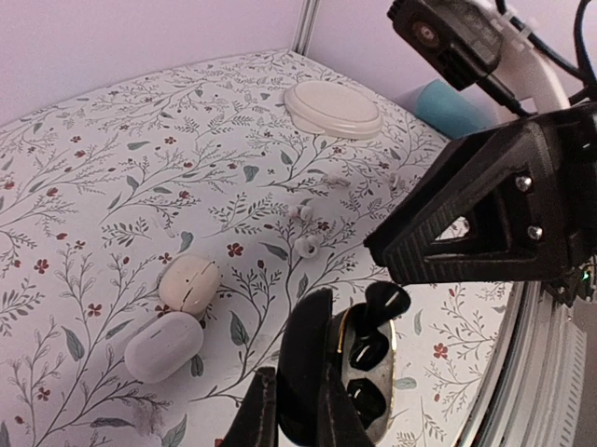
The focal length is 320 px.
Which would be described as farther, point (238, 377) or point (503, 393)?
point (503, 393)

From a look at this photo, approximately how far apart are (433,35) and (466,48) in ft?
0.060

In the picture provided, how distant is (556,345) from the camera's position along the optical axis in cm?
29.8

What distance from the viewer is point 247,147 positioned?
1.393 feet

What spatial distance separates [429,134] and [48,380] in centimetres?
69.9

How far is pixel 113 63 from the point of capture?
466mm

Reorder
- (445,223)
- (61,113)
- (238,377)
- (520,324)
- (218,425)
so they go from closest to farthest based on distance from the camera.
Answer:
(445,223), (218,425), (238,377), (520,324), (61,113)

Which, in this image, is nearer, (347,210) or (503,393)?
(503,393)

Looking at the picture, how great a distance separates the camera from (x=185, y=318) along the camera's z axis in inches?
8.82

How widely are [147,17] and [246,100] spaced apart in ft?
0.827

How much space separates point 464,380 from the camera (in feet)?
0.832

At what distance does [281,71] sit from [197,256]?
52.9 centimetres

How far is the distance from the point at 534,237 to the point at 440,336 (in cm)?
21.9

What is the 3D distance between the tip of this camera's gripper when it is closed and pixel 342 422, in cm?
3.3

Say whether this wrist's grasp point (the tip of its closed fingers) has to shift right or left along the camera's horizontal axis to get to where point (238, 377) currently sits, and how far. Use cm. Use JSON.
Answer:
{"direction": "left", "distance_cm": 4.5}

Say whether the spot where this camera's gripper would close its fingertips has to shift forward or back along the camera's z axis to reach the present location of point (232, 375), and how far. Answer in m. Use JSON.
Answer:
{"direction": "forward", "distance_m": 0.130}

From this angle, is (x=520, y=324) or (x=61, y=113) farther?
(x=61, y=113)

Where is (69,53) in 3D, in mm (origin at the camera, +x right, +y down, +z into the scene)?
(-375, -275, 384)

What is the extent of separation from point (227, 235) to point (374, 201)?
0.197 metres

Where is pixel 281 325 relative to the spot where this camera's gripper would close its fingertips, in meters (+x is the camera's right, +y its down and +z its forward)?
(-0.013, 0.039, 0.169)

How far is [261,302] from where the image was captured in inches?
10.79

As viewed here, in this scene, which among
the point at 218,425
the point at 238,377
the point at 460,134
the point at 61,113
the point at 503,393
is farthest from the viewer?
the point at 460,134

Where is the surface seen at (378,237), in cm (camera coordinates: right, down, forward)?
(3.7, 0.8, 14.1)

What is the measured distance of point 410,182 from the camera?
0.458 meters

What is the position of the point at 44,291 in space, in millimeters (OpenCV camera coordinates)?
(-228, 66, 221)

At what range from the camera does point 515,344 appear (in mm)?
293

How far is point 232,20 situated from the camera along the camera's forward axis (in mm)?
602
